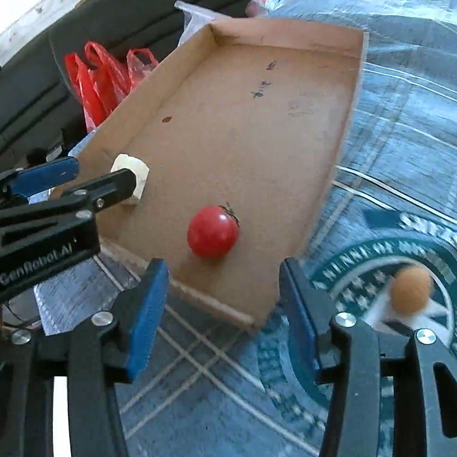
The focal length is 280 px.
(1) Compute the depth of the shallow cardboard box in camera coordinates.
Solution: 25.1cm
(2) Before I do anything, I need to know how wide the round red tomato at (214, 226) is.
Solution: 3.2cm
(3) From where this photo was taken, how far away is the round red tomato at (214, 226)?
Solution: 16.9cm
